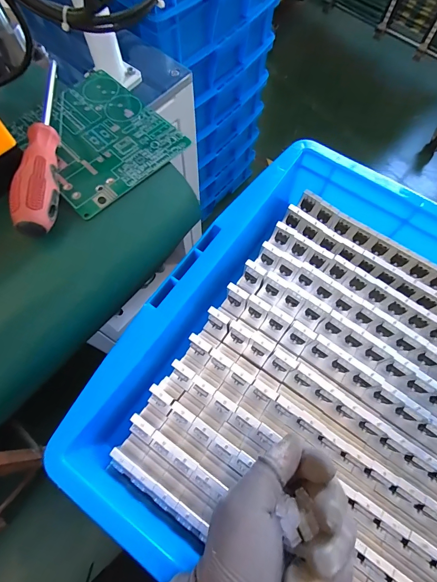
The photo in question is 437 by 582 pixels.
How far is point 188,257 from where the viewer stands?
332 mm

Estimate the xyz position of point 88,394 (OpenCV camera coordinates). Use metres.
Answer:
(-0.112, 0.089, 0.281)

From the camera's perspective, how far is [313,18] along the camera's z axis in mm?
1787

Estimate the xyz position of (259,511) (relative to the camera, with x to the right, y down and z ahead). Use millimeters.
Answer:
(26, 140, 210)

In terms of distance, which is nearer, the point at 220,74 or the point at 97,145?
the point at 97,145

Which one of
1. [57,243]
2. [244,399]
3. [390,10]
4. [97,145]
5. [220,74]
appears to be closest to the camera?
[57,243]

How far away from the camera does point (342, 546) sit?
203mm

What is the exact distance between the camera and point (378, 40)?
1.452 metres

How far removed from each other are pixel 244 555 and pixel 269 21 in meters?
1.082

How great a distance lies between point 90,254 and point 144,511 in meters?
0.238

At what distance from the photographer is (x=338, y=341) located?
0.370m

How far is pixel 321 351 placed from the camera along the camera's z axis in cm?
33.8

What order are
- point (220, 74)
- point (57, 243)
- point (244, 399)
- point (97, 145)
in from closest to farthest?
point (57, 243) → point (97, 145) → point (244, 399) → point (220, 74)

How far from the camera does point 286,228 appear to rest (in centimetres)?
38.6

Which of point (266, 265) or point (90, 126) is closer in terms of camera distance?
point (90, 126)

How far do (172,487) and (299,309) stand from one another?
227 millimetres

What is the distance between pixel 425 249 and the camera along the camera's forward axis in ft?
1.279

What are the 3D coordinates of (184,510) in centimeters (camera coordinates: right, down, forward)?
(-3.0, 19.1, 28.7)

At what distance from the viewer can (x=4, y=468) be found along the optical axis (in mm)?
723

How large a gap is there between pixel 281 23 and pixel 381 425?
2.240 m

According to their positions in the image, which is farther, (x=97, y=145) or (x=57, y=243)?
(x=97, y=145)

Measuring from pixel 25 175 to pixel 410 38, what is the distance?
1.774 metres

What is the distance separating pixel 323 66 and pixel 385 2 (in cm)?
44.4
